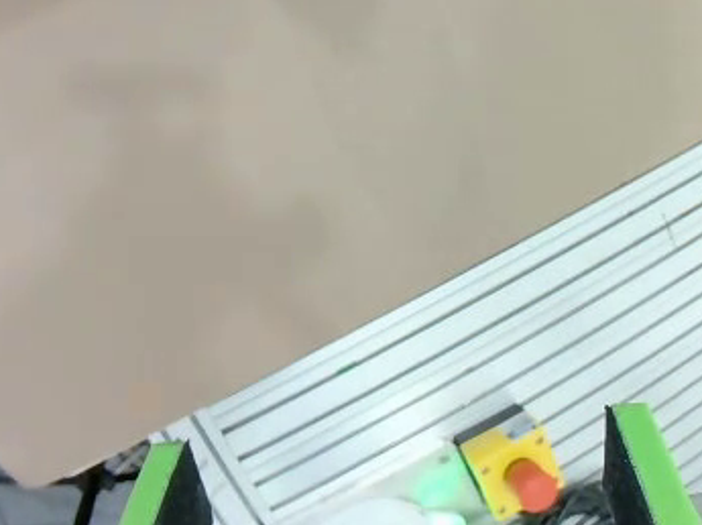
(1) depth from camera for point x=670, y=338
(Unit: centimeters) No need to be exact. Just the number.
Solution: 72
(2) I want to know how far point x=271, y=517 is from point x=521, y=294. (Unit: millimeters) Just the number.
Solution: 315
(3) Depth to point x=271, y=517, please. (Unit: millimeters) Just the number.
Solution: 664
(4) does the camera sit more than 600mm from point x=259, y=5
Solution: no
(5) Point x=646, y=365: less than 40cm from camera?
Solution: no
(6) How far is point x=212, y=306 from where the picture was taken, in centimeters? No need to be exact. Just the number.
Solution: 47
